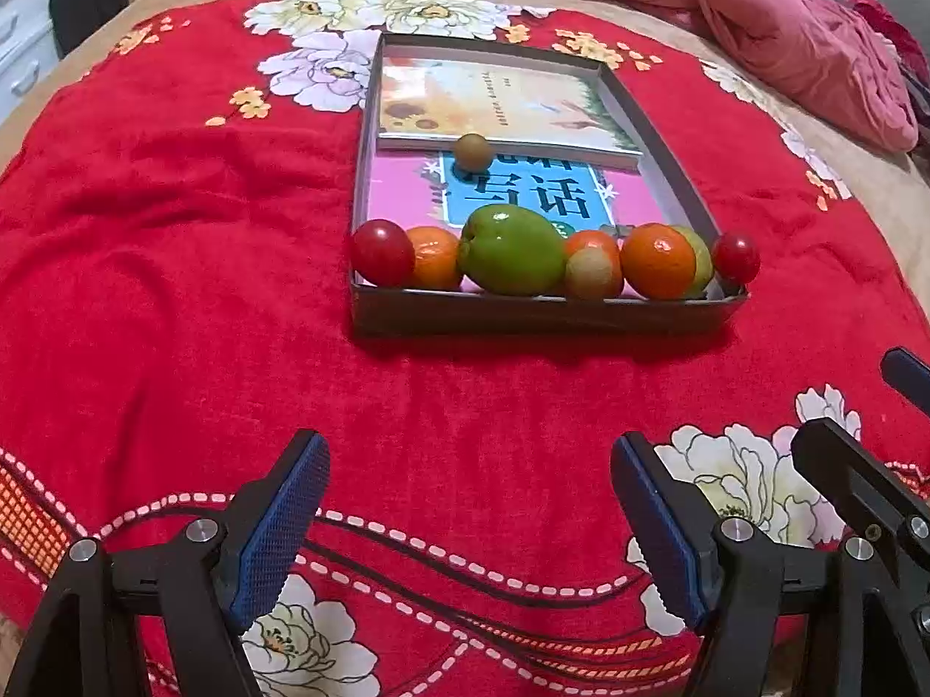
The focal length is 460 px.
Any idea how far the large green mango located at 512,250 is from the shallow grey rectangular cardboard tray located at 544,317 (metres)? Roughly 0.045 m.
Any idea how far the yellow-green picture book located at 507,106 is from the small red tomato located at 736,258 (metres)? Roughly 0.217 m.
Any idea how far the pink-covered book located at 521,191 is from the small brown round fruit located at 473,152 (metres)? Roughly 0.041 m.
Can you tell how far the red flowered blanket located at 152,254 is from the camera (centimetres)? The red flowered blanket located at 152,254 sits about 22.1 cm away.
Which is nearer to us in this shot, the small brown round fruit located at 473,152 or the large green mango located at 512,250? The closer one is the large green mango.
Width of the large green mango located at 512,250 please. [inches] Close to 1.9 in.
